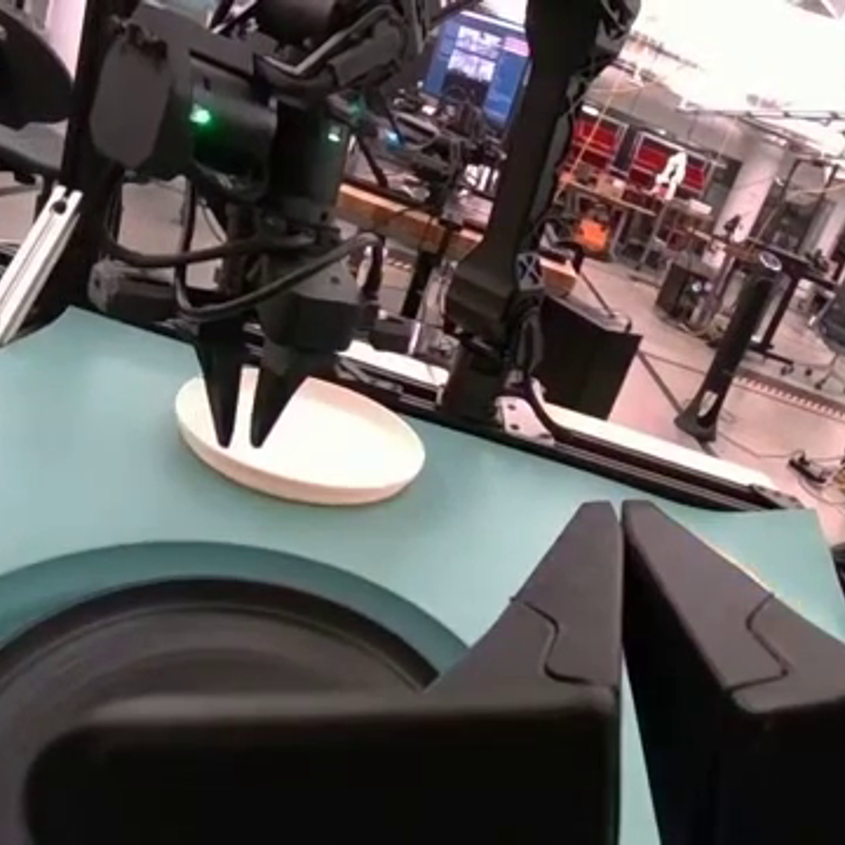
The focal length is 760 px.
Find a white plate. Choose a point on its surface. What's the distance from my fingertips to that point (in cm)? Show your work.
Where the fingertips would meet: at (607, 548), depth: about 10.9 cm
White plate: at (339, 456), depth: about 58.0 cm
Forward = object depth - fingertip depth = 58.0 - 10.9 = 47.1 cm
Right of the fingertips: about -15.9 cm
Down from the fingertips: about 1.0 cm
Straight-line distance = sqrt(forward^2 + right^2 + down^2) = sqrt(47.1^2 + (-15.9)^2 + 1.0^2) = 49.7 cm
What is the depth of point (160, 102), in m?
0.334
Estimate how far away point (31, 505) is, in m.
0.412
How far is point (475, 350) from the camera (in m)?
0.700
